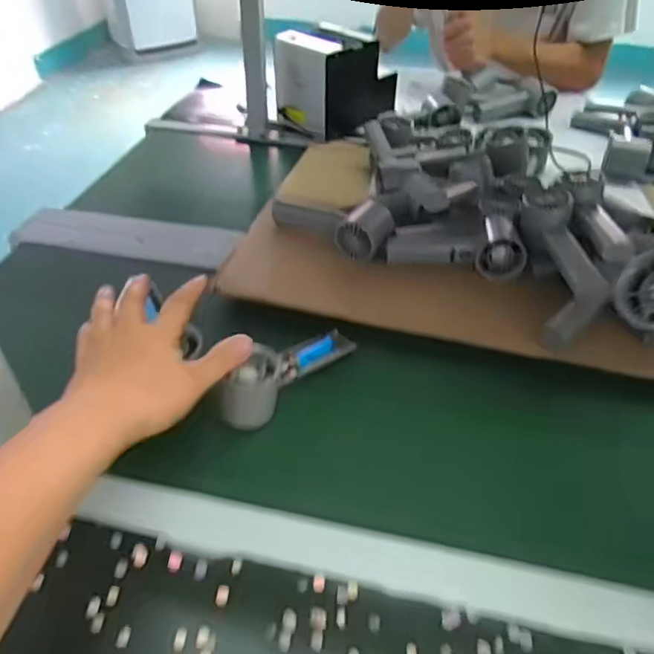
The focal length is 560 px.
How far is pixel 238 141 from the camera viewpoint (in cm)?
105.2

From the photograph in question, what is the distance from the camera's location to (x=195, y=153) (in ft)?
3.389

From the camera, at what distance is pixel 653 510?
60.1cm

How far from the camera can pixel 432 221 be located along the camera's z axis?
753 mm

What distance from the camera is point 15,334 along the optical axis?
0.701 meters

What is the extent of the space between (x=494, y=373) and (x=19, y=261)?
2.058ft

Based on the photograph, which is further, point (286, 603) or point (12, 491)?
point (286, 603)

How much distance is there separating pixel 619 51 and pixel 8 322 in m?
1.281

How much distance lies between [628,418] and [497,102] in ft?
2.194

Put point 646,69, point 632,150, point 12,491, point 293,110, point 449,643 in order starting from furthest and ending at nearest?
point 646,69, point 293,110, point 632,150, point 449,643, point 12,491

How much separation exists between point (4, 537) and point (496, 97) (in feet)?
3.448

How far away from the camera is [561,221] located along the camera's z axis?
642 millimetres

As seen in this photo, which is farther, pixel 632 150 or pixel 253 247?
pixel 632 150

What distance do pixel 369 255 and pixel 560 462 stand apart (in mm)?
344

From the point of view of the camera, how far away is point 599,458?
652 millimetres

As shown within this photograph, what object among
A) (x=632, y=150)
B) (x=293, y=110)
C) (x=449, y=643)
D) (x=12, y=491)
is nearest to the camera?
(x=12, y=491)

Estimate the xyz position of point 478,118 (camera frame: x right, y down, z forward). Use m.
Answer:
(0.281, -0.387, 1.042)

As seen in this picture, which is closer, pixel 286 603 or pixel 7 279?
pixel 286 603

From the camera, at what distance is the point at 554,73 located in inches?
45.87

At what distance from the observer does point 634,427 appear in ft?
2.065

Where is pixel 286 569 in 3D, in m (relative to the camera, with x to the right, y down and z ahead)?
(-0.030, 0.178, 0.411)

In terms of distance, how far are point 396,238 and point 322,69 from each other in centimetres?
38.8

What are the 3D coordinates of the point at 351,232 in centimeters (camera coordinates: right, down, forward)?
(3.0, -11.3, 67.4)
